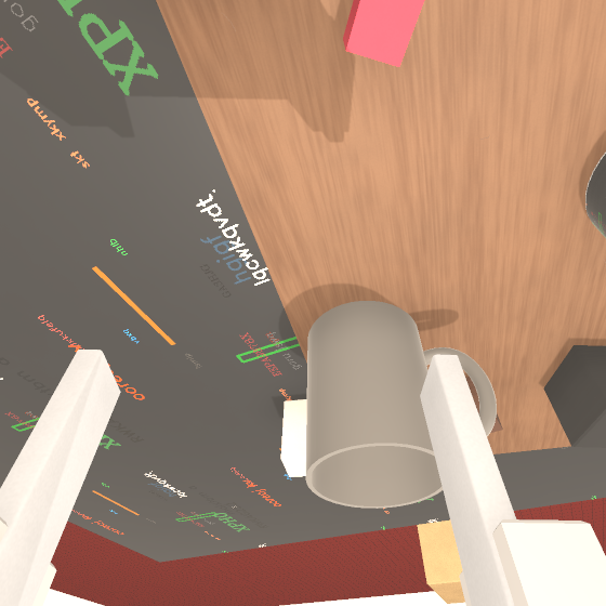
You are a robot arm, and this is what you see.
required lateral move for the block at x=381, y=28 = Right
required lateral move for the mug = Right
required lateral move for the point at x=565, y=33 = Right
required lateral move for the point at x=337, y=459 = Right
required lateral move for the point at x=94, y=133 = Left
